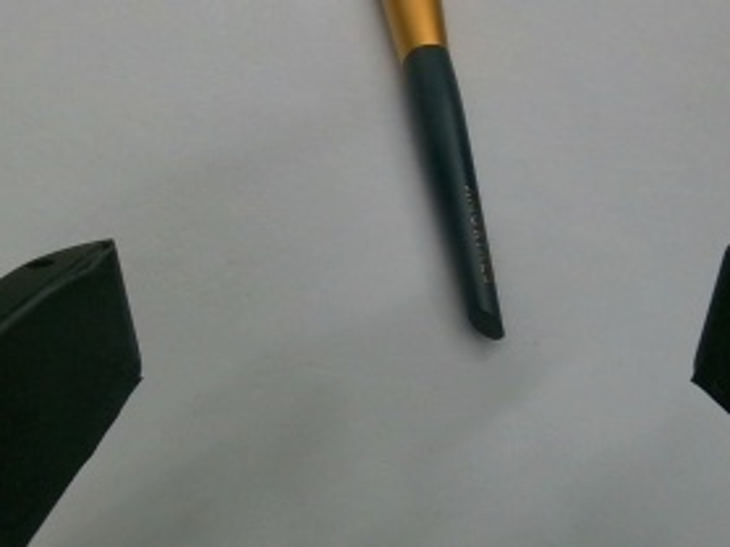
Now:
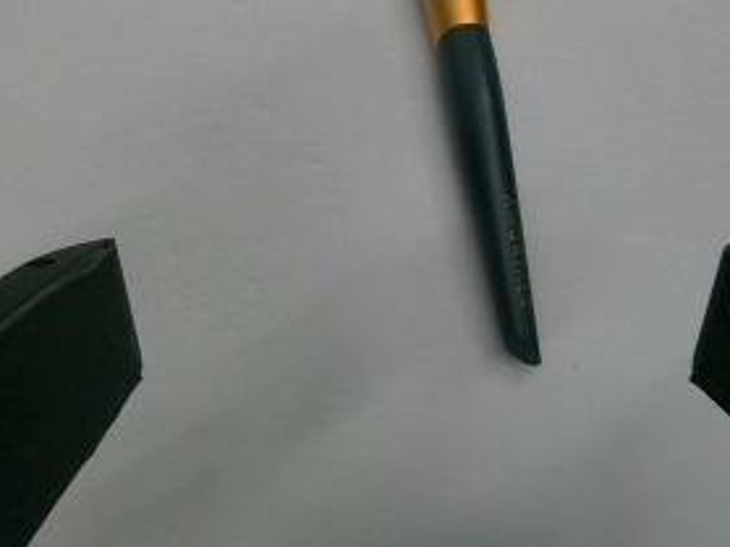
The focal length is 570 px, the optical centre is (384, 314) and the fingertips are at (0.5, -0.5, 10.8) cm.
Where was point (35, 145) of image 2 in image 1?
[29, 142]
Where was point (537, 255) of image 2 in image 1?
[498, 241]
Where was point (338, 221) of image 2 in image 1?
[314, 212]
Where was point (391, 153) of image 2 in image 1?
[362, 155]
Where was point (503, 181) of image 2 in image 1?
[465, 177]
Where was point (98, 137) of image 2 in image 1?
[89, 136]
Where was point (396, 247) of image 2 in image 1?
[368, 235]
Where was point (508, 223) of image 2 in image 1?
[470, 210]
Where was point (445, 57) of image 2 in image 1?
[410, 75]
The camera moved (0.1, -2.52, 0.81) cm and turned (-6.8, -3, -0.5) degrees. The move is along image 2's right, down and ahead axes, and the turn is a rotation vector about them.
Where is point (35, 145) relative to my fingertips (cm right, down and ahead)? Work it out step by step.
In image 1: (29, 142)
Lens distortion: small
With the camera's turn undone = (29, 142) rotated by (6.8, 3, 0.5) degrees = (57, 69)
Parallax in y = 69 - 145 = -76 px
Pixels from centre = 69 - 314 = -245 px
Depth = (focal length × move down - pixels from centre × move ahead) / parallax = (570 × (-2.52) - (-245) × 0.81) / (-76) = (-1436.4 - (-198.45)) / (-76) = -1237.95 / (-76) = 16.3 cm
Right of the camera = (x - centre x) × depth / focal length = (35 - 384) × 16.3 / 570 = -10.0 cm
Down from the camera = (y - centre y) × depth / focal length = (145 - 314) × 16.3 / 570 = -4.8 cm
Offset = (right, down, depth) - fingertips = (-10.0, -4.8, 16.3) - (0.5, -0.5, 10.8) = (-10.5, -4.3, 5.5) cm
Between the fingers? no
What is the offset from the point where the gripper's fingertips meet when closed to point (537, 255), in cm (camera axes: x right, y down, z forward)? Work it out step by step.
In image 1: (498, 241)
Lens distortion: small
With the camera's turn undone = (498, 241) rotated by (6.8, 3, 0.5) degrees = (533, 171)
Parallax in y = 171 - 255 = -84 px
Pixels from centre = 171 - 314 = -143 px
Depth = (focal length × move down - pixels from centre × move ahead) / parallax = (570 × (-2.52) - (-143) × 0.81) / (-84) = (-1436.4 - (-115.83)) / (-84) = -1320.57 / (-84) = 15.7 cm
Right of the camera = (x - centre x) × depth / focal length = (537 - 384) × 15.7 / 570 = 4.2 cm
Down from the camera = (y - centre y) × depth / focal length = (255 - 314) × 15.7 / 570 = -1.6 cm
Offset = (right, down, depth) - fingertips = (4.2, -1.6, 15.7) - (0.5, -0.5, 10.8) = (3.7, -1.1, 4.9) cm
Between the fingers? no
